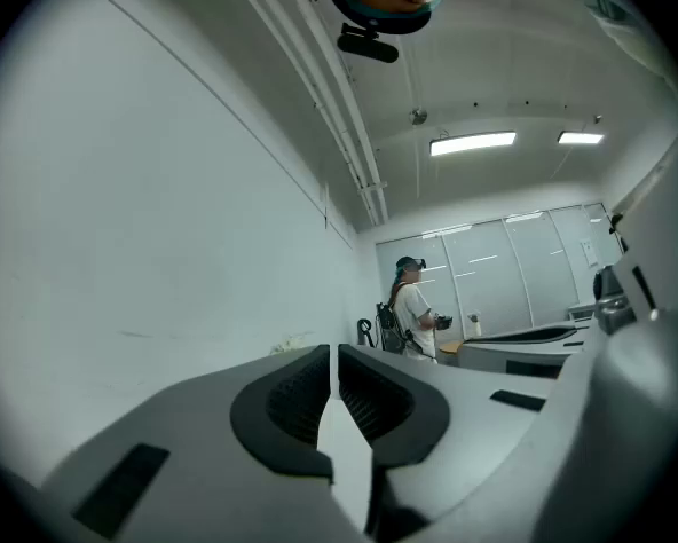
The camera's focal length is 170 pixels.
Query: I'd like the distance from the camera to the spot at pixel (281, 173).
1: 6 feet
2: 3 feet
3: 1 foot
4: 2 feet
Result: 2
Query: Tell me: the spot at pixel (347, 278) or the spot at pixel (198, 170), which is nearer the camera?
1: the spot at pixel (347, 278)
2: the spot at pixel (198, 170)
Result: 2
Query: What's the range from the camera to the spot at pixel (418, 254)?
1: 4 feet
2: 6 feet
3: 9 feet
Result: 3
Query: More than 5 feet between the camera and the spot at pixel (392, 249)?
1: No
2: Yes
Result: 2
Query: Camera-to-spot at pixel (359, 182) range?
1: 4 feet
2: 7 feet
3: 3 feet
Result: 2
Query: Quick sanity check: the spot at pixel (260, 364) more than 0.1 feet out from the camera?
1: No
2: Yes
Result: 2
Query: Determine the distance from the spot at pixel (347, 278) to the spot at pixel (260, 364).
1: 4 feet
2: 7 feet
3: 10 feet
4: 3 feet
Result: 2
